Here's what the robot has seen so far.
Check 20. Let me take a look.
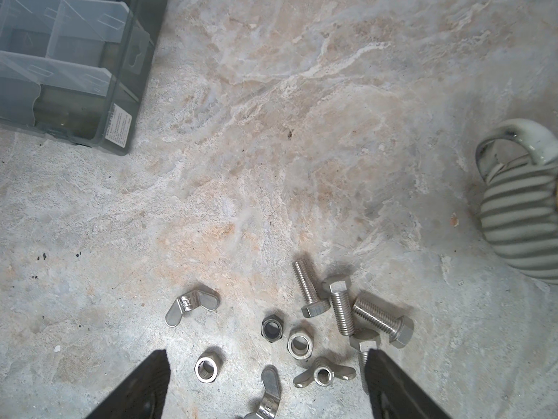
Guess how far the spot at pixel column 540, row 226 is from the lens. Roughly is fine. 170 millimeters
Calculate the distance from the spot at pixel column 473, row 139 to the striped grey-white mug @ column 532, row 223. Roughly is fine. 103 millimeters
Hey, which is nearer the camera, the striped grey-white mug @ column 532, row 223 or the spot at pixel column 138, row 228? The striped grey-white mug @ column 532, row 223
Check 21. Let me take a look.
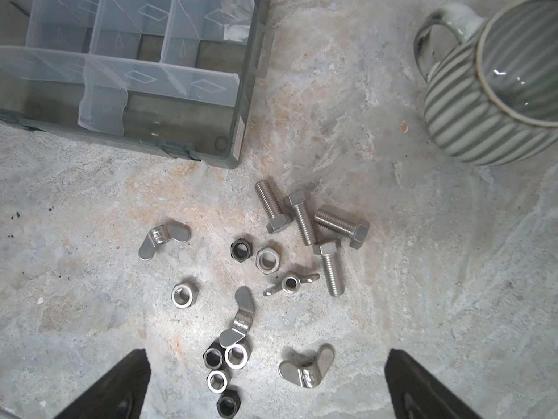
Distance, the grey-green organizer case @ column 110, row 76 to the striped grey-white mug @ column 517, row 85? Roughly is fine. 380 millimeters
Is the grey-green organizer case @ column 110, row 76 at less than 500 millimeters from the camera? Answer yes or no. Yes
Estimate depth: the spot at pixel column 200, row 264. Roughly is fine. 258 millimeters
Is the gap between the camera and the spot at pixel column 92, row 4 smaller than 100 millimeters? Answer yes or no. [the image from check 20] No
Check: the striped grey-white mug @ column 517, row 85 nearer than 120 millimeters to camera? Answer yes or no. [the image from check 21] No
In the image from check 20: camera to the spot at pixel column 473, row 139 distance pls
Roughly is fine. 248 millimeters
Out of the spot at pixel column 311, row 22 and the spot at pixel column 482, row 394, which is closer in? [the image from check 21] The spot at pixel column 482, row 394
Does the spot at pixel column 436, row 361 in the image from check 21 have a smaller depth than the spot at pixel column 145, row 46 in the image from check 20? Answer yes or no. Yes
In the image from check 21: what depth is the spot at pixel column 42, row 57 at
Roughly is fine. 242 millimeters
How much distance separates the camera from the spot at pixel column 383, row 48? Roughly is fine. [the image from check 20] 270 millimeters
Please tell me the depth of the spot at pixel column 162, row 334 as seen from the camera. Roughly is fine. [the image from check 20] 251 millimeters
